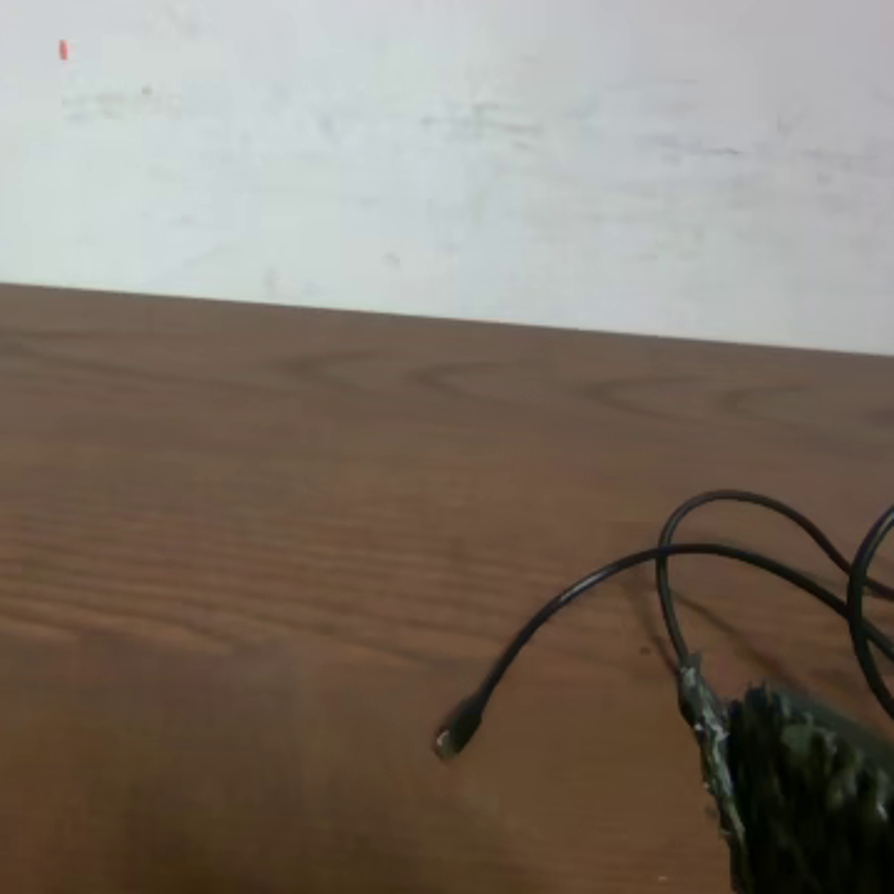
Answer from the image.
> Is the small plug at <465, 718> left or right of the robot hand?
right
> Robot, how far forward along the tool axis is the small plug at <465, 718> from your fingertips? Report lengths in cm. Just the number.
15.4
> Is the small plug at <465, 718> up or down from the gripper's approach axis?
down
